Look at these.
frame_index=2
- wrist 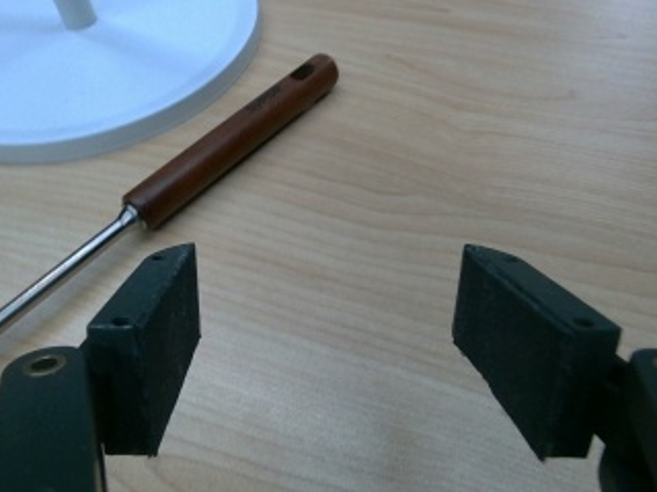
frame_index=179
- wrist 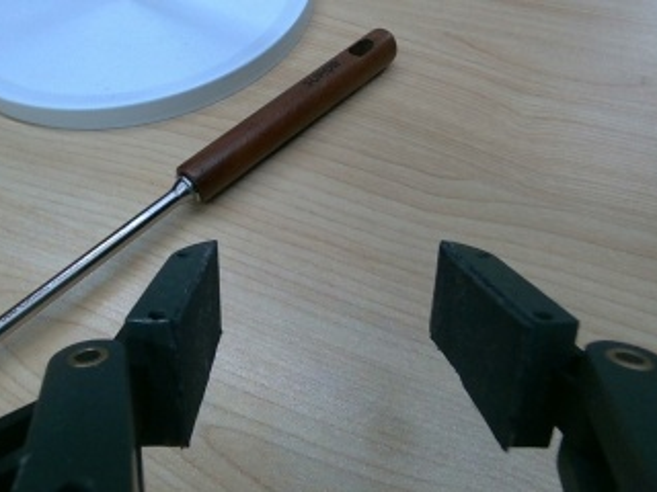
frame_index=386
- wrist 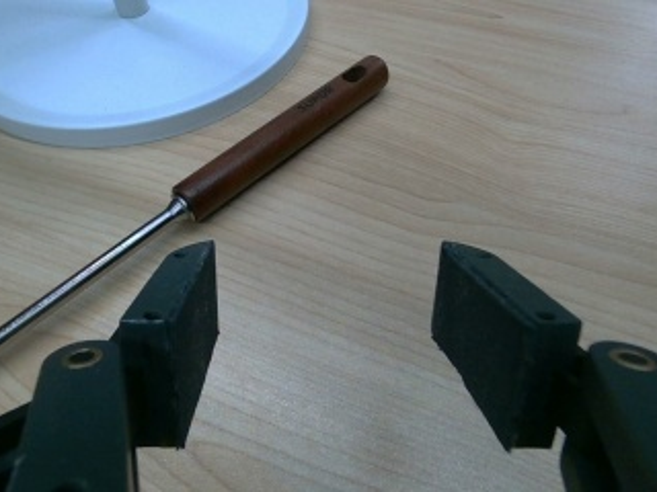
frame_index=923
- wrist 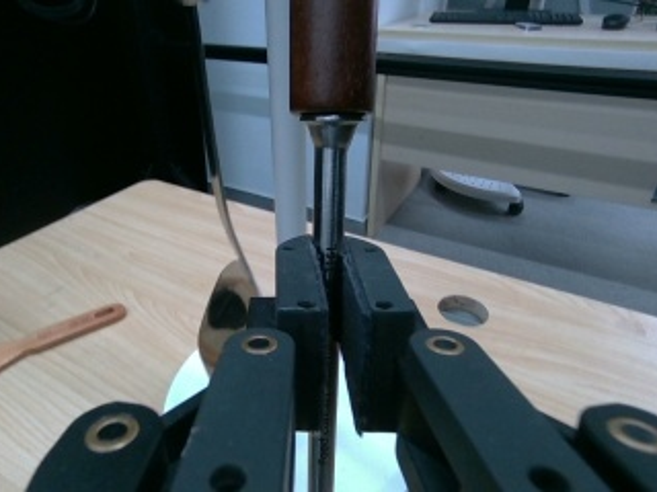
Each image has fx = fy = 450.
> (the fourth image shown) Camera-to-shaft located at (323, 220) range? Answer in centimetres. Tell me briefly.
Its depth is about 10.5 cm.
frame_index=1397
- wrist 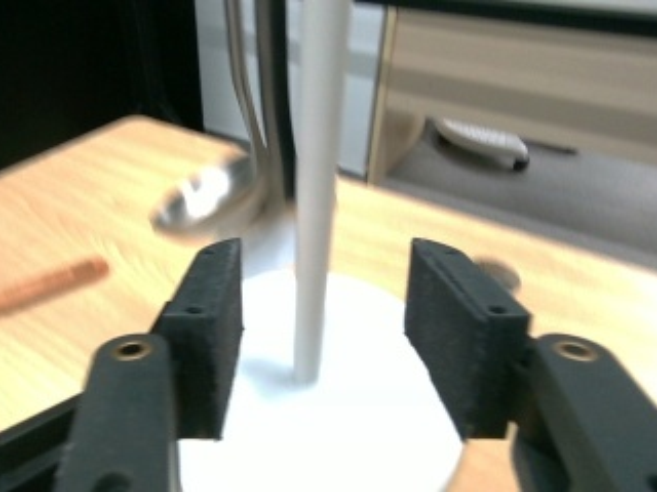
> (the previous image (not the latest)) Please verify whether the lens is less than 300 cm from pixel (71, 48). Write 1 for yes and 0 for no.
1
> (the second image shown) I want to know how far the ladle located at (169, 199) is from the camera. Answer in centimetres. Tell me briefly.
Around 16.5 cm.
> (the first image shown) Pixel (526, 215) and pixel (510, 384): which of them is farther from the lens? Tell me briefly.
Pixel (526, 215) is further.
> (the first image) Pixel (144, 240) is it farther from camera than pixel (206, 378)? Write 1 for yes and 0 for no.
1
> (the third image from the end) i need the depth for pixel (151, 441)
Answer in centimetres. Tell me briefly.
Somewhere near 7.2 cm.
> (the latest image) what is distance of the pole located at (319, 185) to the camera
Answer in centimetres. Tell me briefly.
The camera is 20.5 cm from the pole located at (319, 185).
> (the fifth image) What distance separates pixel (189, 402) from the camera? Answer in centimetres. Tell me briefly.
Around 7.4 cm.
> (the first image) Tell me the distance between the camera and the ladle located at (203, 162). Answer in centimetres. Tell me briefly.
Around 18.2 cm.
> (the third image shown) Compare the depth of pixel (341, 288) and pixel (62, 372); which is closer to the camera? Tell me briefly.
Going with pixel (62, 372).
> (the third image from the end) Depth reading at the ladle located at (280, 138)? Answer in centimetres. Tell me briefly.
That's 19.3 cm.
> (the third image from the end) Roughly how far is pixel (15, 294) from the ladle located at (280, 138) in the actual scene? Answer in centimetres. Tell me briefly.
Just about 12.4 cm.
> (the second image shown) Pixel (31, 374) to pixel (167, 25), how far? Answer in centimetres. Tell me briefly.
Just about 18.1 cm.
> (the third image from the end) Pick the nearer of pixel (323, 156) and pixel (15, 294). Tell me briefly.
Pixel (15, 294) is nearer.
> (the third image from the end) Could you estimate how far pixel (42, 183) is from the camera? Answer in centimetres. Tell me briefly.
That's 19.3 cm.
